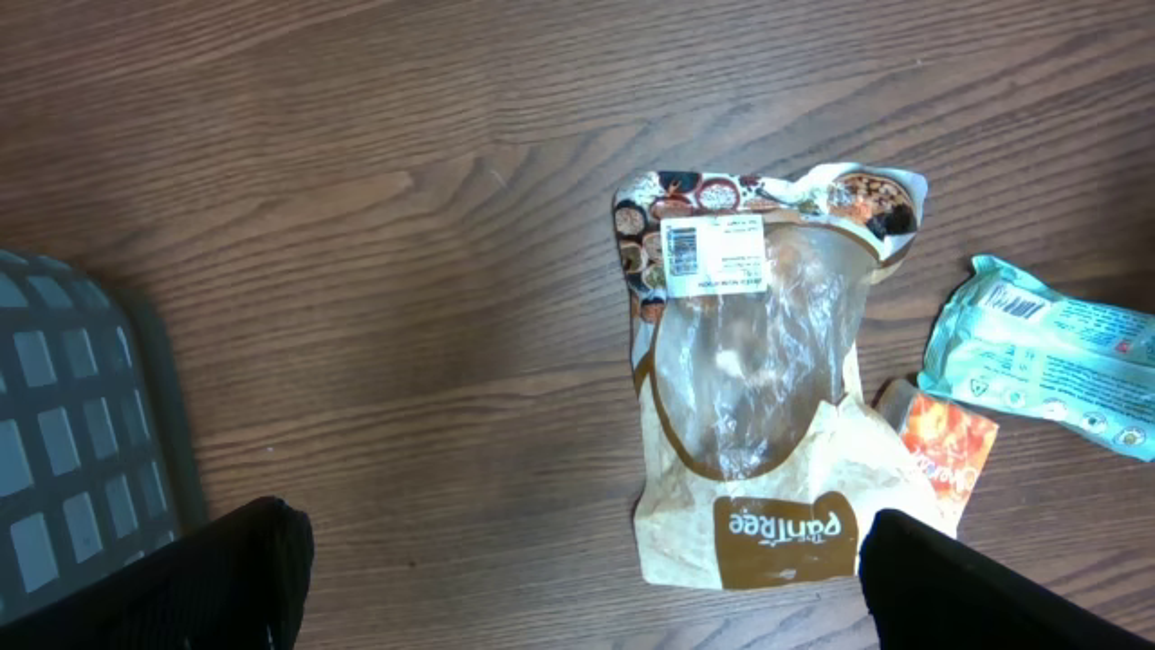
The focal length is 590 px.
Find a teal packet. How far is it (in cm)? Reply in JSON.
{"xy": [1036, 352], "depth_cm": 29.5}
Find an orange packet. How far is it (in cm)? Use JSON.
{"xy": [944, 432], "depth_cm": 29.3}
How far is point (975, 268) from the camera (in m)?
0.309
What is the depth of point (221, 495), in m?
0.334
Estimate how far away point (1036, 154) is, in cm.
30.9
